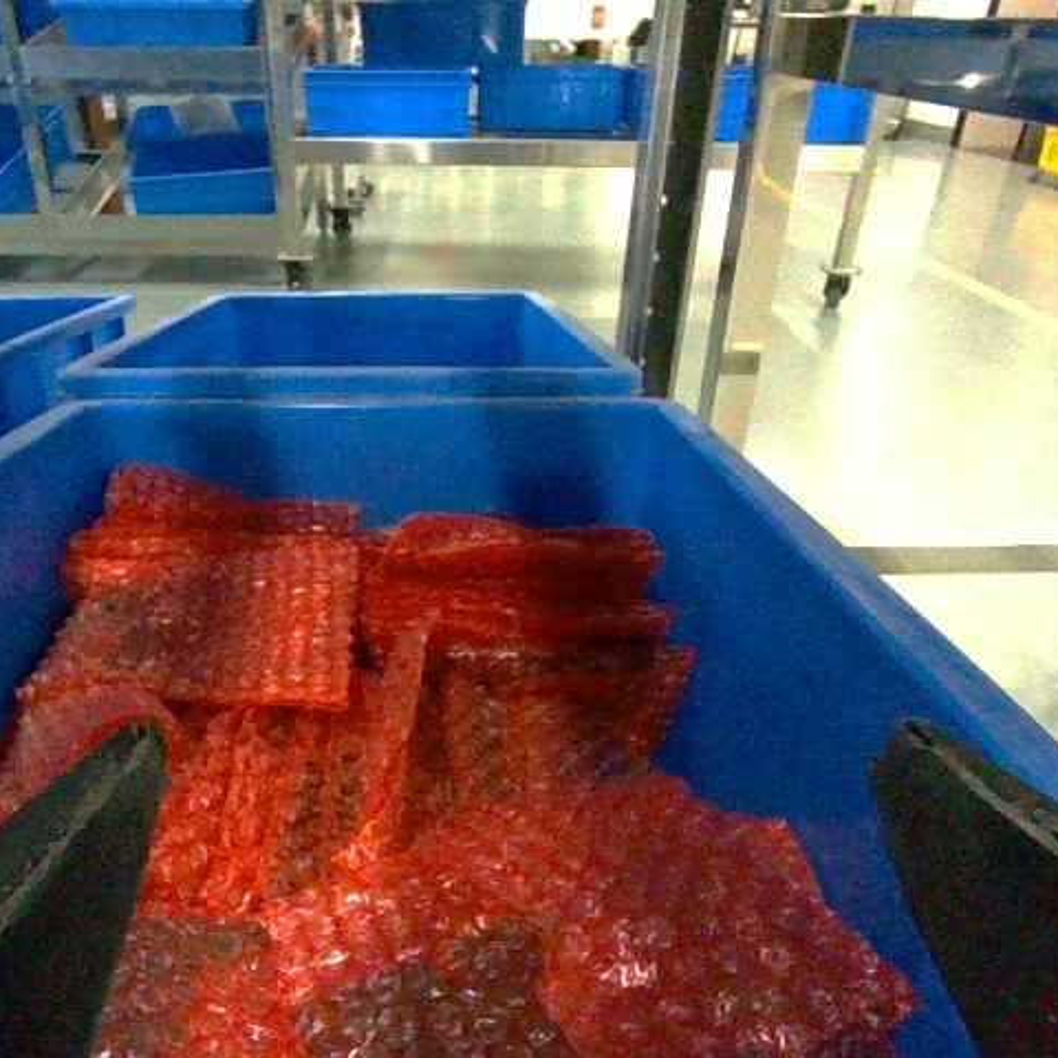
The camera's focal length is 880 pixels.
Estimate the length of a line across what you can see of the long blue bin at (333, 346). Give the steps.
True size ≈ 34.7 cm
Opposite edges: (113, 346), (607, 346)
Size in the image = 607 − 113 = 494 px
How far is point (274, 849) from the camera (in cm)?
28.3
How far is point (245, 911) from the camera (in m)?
0.255
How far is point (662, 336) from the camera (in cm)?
78.4
